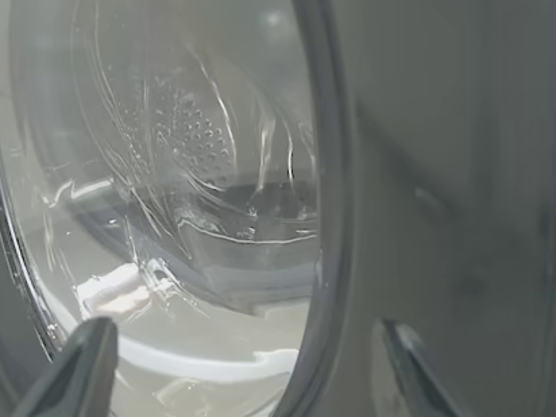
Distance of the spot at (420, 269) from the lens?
12.6 cm from the camera.

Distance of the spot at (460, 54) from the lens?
11.2 cm from the camera.

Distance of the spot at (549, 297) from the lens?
11.1 cm from the camera.

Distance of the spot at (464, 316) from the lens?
12.1 cm from the camera.

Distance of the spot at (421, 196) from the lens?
12.2 cm from the camera.

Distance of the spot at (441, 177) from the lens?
11.9 cm from the camera.

